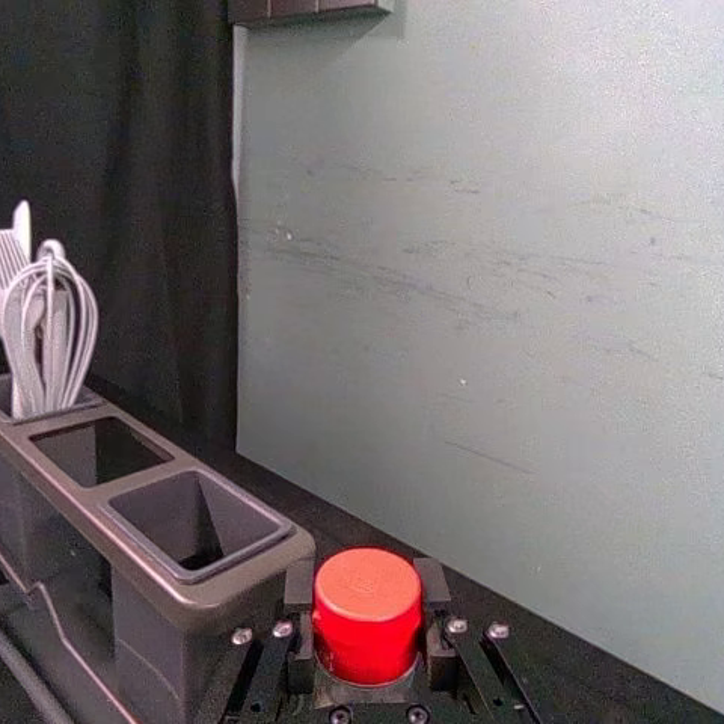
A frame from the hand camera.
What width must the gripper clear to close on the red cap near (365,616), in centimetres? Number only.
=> 2.5
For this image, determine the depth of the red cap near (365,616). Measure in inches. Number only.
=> 5.1
